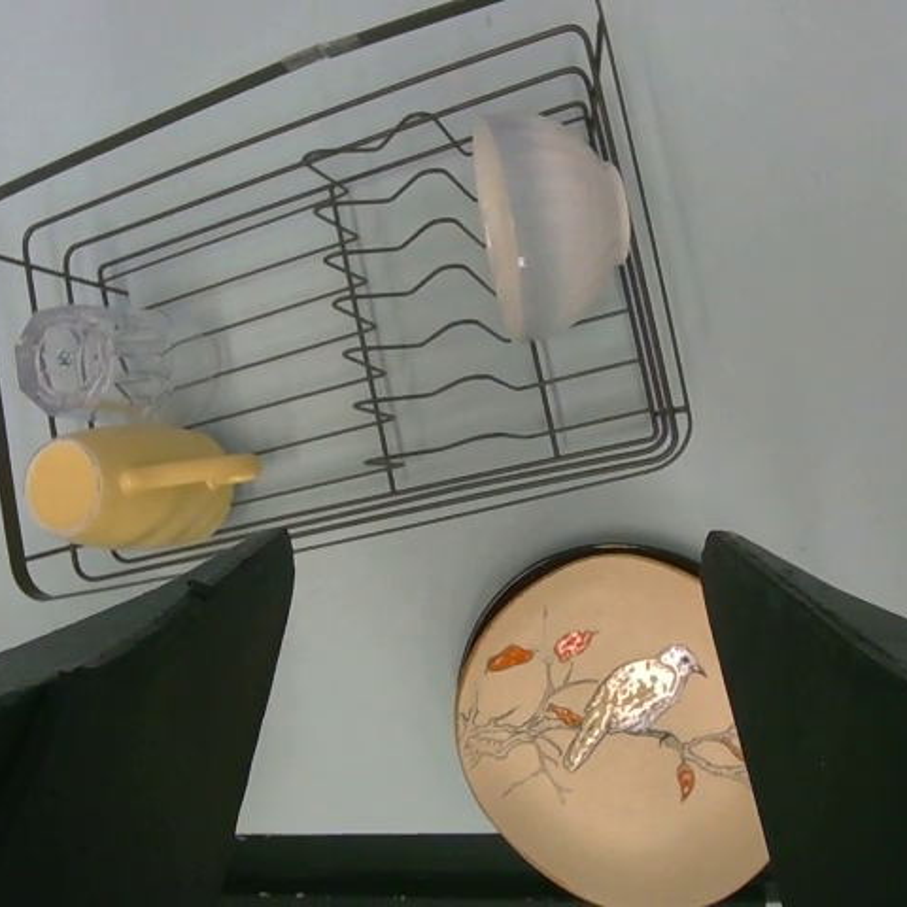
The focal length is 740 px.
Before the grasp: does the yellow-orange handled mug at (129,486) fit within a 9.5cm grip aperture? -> yes
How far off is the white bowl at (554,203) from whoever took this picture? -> about 34.2cm
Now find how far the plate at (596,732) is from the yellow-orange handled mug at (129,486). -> about 30.7cm
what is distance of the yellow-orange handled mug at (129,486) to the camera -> about 41.4cm
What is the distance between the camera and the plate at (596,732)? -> about 44.4cm
